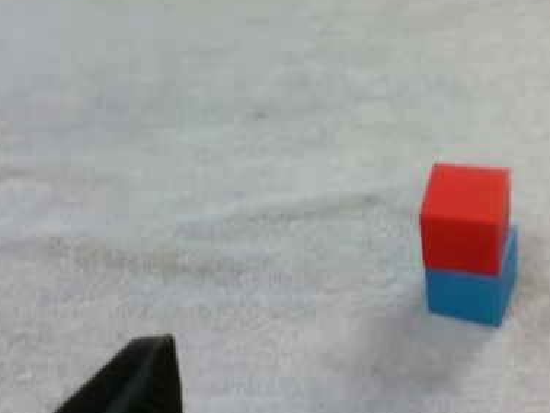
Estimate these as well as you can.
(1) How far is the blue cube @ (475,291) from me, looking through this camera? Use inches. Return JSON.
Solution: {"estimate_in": 17.8}
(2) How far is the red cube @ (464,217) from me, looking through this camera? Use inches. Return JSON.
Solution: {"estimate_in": 16.6}
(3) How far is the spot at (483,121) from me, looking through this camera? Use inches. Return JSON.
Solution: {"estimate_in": 23.1}
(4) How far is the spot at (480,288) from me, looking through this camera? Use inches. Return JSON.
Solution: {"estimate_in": 17.7}
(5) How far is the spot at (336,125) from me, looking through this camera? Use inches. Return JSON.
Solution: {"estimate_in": 23.9}
